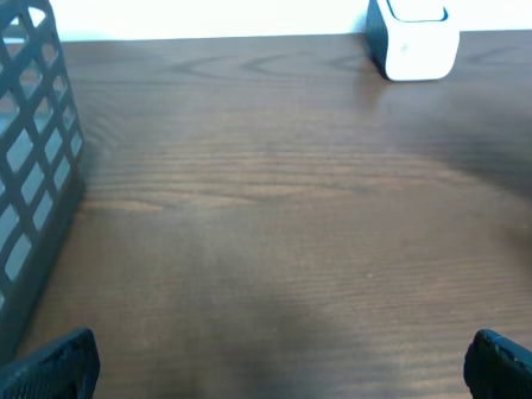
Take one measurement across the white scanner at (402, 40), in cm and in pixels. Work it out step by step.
Actual size: about 11.2 cm
Endpoints: (368, 40), (458, 40)
Size in the image = 458 - 368 = 90 px
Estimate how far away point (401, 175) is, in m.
0.348
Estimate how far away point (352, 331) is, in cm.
24.1
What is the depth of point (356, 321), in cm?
24.7
